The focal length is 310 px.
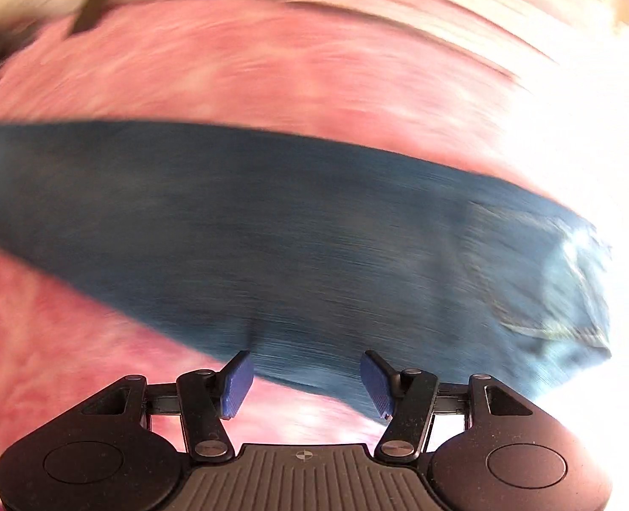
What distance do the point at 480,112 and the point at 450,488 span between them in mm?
461

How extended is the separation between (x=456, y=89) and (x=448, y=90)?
2.4 centimetres

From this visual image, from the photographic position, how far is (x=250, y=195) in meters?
0.232

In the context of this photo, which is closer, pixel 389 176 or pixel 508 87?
pixel 389 176

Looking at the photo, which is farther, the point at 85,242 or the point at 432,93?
the point at 432,93

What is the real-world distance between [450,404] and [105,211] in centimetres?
25.1

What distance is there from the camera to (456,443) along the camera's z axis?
5.5 cm

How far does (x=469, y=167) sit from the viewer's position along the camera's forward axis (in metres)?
0.305

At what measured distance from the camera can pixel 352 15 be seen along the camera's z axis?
0.445 m

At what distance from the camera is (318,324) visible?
19.7 centimetres

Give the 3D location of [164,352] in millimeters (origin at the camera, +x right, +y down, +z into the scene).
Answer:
(-91, 58, 172)

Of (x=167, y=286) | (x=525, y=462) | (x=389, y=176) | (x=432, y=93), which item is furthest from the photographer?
(x=432, y=93)

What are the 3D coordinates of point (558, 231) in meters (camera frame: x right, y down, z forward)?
(0.286, -0.035, 0.293)

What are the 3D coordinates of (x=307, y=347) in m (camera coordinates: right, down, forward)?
(-0.004, 0.056, 0.189)

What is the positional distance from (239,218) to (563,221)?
372 mm

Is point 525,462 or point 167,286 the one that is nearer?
point 525,462

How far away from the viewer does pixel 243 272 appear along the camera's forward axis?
0.203 meters

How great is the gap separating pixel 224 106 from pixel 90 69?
0.841ft

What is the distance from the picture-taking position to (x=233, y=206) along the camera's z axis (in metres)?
0.225

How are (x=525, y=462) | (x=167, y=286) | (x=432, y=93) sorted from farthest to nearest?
(x=432, y=93)
(x=167, y=286)
(x=525, y=462)

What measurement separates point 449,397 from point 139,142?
11.42 inches

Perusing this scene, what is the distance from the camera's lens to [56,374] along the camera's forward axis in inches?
5.86

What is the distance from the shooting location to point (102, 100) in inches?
10.56
